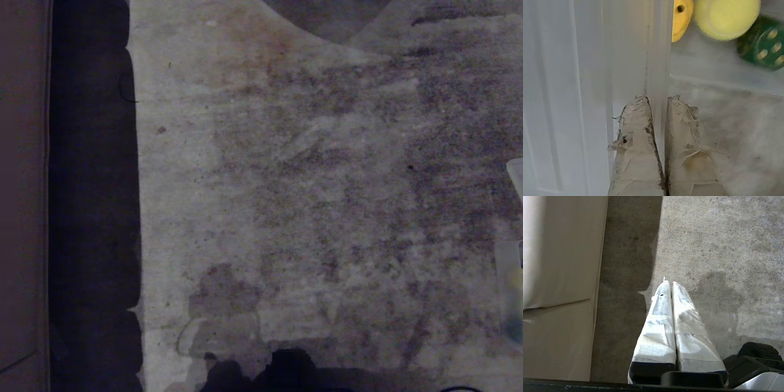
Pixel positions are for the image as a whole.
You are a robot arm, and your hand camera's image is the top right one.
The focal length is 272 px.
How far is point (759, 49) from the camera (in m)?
0.299
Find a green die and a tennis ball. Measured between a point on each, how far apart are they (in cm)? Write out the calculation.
Green die: at (767, 42), depth ~ 29.7 cm
Tennis ball: at (727, 6), depth ~ 27.7 cm
Offset across the image ~ 6.1 cm
Depth offset = 29.7 - 27.7 = 2.0 cm
Distance = sqrt(offset across the image**2 + depth offset**2) = sqrt(6.1**2 + 2.0**2) = 6.4 cm
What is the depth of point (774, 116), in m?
0.383
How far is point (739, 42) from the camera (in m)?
0.323
